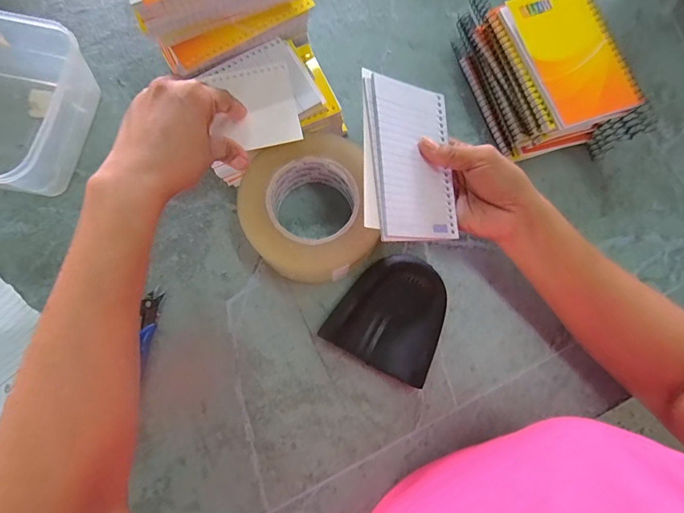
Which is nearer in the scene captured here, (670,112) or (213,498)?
(213,498)

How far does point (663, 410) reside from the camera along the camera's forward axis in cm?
32.2

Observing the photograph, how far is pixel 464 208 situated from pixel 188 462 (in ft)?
1.067

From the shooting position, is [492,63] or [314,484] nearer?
[314,484]

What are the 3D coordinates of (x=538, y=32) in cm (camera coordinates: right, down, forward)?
(17.4, -19.8, 35.5)

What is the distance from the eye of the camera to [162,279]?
1.260ft

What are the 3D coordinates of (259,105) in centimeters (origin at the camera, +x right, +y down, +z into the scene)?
(-7.4, -13.4, 36.0)

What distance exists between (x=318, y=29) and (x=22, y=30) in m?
0.290

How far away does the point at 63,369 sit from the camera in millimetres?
209

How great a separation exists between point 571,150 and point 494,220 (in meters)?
0.165

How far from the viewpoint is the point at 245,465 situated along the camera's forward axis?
1.146ft

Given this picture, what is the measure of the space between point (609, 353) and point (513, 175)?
0.169 m

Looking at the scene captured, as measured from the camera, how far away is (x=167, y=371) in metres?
0.366

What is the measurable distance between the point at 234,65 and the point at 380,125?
0.160 m

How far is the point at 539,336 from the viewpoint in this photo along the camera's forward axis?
379 mm

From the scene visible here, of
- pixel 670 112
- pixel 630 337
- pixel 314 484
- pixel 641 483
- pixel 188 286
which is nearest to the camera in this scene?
pixel 641 483

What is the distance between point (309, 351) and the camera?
1.223 feet

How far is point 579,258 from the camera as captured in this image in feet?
1.055

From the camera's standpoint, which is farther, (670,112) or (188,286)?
(670,112)

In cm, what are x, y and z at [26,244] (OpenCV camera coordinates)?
(-30.6, -1.1, 39.2)

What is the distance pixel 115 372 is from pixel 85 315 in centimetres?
3.5

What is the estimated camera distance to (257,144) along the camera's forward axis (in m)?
0.352

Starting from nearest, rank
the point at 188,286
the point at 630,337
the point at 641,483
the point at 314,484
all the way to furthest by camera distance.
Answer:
the point at 641,483, the point at 630,337, the point at 314,484, the point at 188,286
